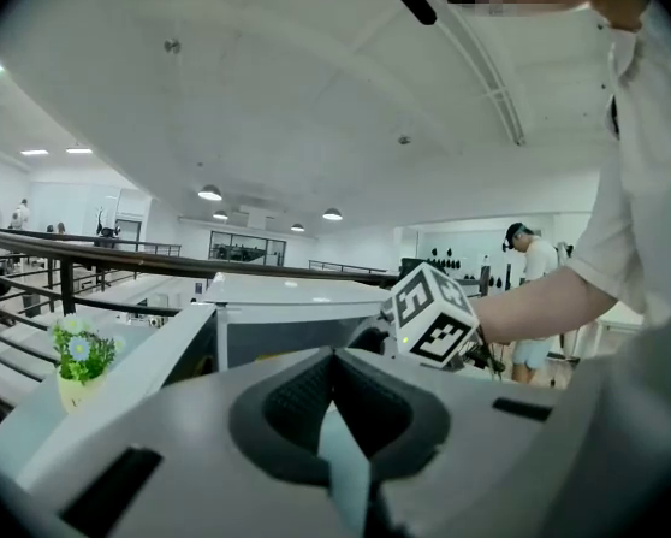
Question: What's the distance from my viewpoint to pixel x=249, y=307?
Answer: Roughly 23.3 cm.

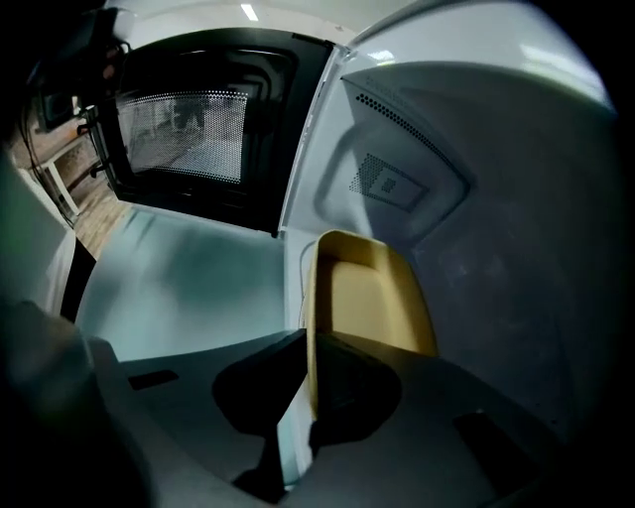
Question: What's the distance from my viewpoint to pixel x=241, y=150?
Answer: Roughly 13.6 cm.

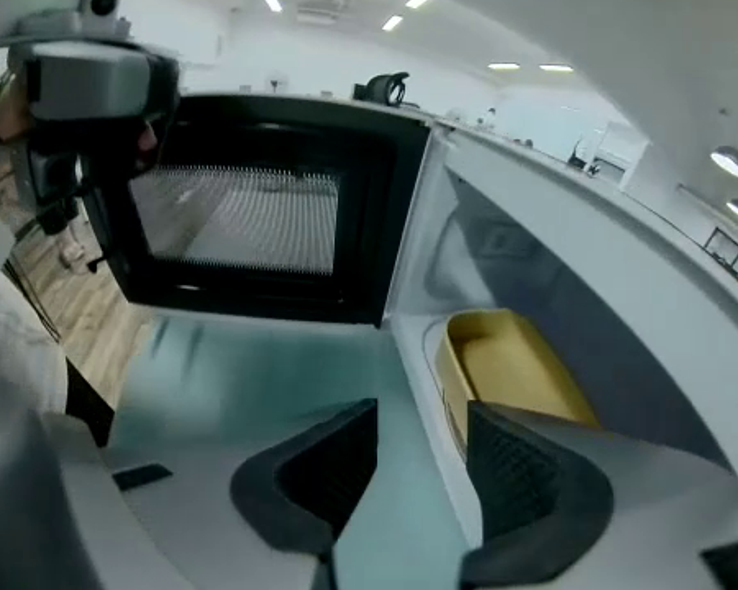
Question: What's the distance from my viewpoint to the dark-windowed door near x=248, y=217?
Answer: Roughly 22.8 cm.

